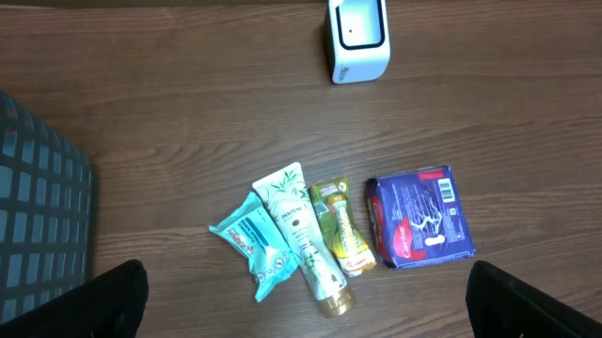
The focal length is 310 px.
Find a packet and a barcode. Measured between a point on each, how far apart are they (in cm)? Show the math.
Packet: at (247, 229), depth: about 41.8 cm
Barcode: at (444, 182), depth: about 43.2 cm
Difference across the image: about 28.3 cm
Depth difference = 43.2 - 41.8 = 1.4 cm
Straight-line distance = sqrt(difference across the image^2 + depth difference^2) = sqrt(28.3^2 + 1.4^2) = 28.3 cm
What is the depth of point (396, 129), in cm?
50.6
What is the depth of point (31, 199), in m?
0.282
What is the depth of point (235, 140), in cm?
47.6
